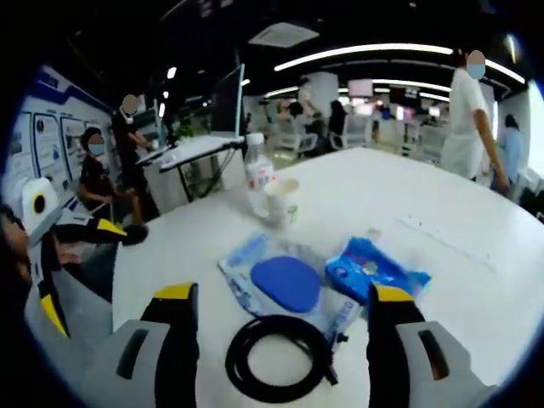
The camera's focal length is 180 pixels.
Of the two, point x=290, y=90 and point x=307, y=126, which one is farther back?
point x=290, y=90
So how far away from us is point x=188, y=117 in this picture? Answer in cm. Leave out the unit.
386.2
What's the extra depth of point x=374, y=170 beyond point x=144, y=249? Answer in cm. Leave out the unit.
27.7
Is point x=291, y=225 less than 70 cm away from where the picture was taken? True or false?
true
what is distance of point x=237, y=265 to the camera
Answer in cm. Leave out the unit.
27.0
